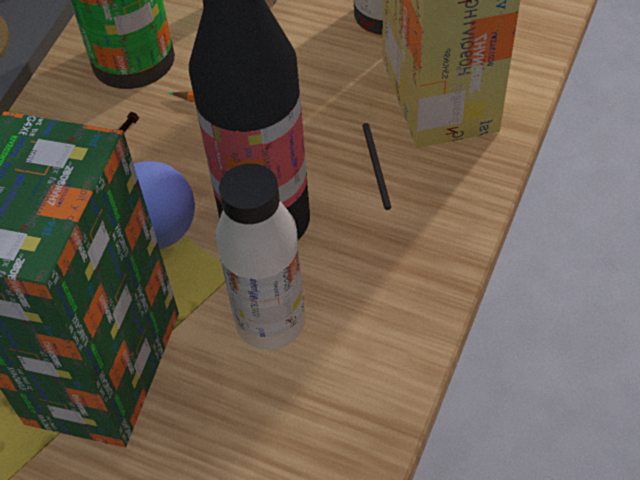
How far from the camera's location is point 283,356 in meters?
0.572

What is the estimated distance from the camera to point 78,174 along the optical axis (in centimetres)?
44.2

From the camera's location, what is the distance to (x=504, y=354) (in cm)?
124.8

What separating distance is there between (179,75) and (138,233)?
9.88 inches

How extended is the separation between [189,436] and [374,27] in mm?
348

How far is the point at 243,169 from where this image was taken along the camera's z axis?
492 mm

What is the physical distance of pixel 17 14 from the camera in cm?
74.6

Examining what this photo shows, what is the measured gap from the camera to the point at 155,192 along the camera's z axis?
0.580 metres

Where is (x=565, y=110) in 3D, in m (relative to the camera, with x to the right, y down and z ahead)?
(0.386, -0.203, 1.501)

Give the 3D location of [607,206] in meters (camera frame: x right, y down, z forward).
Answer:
(0.417, -0.049, 1.385)

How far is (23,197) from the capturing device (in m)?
0.435

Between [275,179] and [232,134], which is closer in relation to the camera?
[275,179]

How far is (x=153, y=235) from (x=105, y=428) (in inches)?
4.28

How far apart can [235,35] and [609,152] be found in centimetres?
107.3

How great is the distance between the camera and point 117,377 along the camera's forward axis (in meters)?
0.507

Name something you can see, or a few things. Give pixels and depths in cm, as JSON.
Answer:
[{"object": "box", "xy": [77, 280], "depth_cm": 43.6}, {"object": "bottle", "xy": [260, 258], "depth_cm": 50.2}]

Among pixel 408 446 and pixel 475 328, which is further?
pixel 475 328

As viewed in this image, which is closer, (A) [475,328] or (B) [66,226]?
(B) [66,226]
